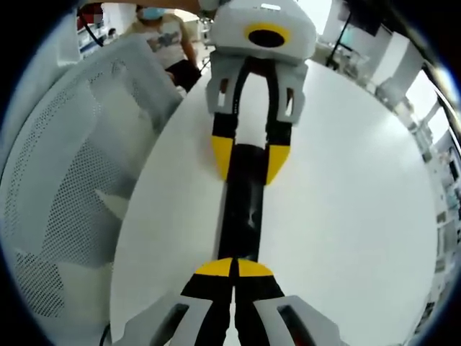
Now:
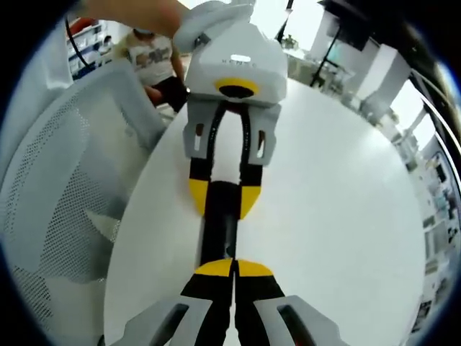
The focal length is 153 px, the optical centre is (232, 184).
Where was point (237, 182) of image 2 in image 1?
[262, 145]
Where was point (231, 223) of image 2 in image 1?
[257, 187]
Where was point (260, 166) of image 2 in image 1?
[289, 124]
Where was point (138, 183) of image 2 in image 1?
[154, 150]
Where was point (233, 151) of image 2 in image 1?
[255, 117]
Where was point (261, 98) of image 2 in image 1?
[290, 50]
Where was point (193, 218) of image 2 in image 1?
[215, 182]
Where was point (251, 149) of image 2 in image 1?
[280, 106]
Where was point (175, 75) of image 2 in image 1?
[186, 58]
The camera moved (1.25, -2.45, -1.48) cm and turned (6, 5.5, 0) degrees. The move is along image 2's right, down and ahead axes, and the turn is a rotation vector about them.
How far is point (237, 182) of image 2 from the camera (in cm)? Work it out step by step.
Same point in image 1: (262, 145)
Lens distortion: small
Without the rotation = (262, 145) rotated by (-6, -5.5, 0) degrees = (247, 162)
Parallax in y = 162 − 182 = -20 px
Pixels from centre = 162 − 184 = -22 px
Depth = (focal length × move down − pixels from centre × move ahead) ÷ parallax = (153 × (-2.45) − (-22) × (-1.48)) ÷ (-20) = (-374.85 − 32.56) ÷ (-20) = -407.41 ÷ (-20) = 20.4 cm
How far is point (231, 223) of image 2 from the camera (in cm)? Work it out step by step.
Same point in image 1: (257, 187)
Lens distortion: small
Without the rotation = (257, 187) rotated by (-6, -5.5, 0) degrees = (242, 203)
Parallax in y = 203 − 223 = -20 px
Pixels from centre = 203 − 184 = 19 px
Depth = (focal length × move down − pixels from centre × move ahead) ÷ parallax = (153 × (-2.45) − 19 × (-1.48)) ÷ (-20) = (-374.85 − (-28.12)) ÷ (-20) = -346.73 ÷ (-20) = 17.3 cm
